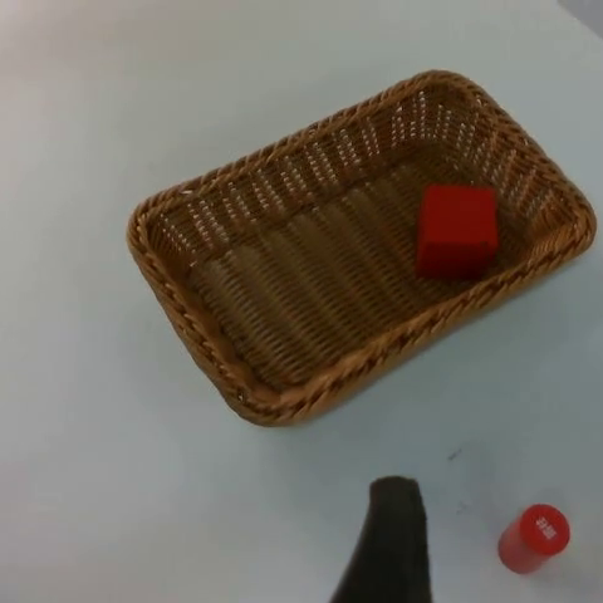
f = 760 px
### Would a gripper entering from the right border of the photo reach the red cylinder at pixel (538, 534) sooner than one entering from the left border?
Yes.

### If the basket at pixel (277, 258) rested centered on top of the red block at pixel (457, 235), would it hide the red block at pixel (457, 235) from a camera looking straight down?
Yes.

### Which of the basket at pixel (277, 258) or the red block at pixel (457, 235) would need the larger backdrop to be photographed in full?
The basket.

